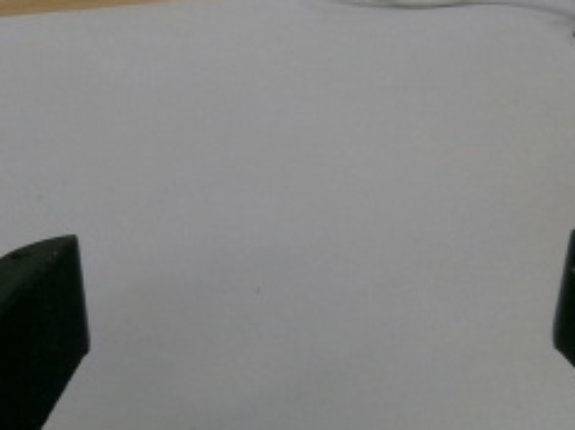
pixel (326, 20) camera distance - 17 inches
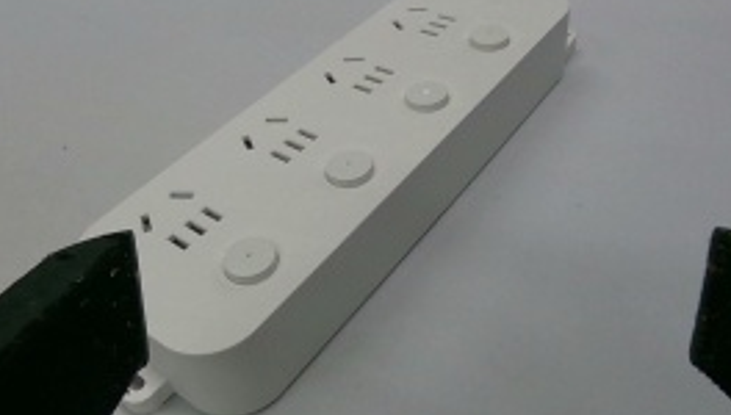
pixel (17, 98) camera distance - 11 inches
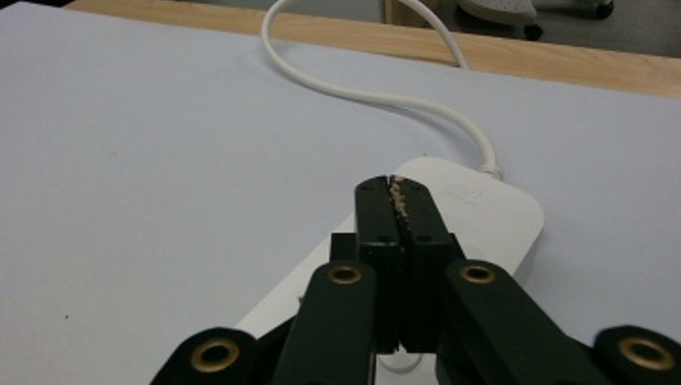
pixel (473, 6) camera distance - 60 inches
